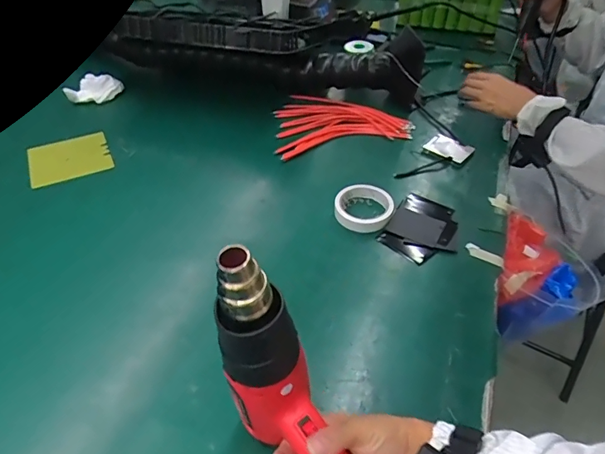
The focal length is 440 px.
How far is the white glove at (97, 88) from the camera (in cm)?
95.7
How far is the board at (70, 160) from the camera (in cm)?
82.4
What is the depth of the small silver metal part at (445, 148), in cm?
79.8
